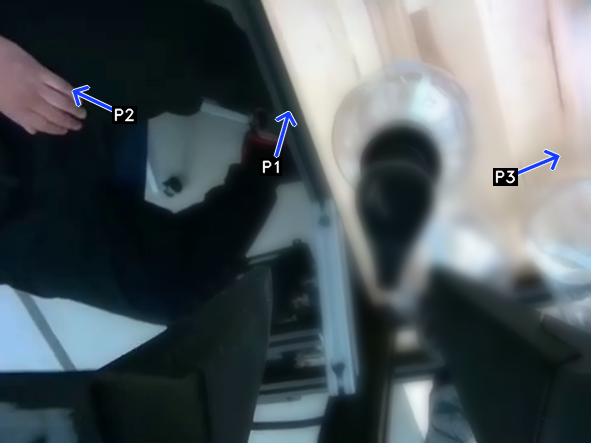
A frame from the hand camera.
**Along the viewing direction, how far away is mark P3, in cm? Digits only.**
28.0

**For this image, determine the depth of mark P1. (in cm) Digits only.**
32.6

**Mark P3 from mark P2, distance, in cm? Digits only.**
57.8

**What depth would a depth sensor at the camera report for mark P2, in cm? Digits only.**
55.9

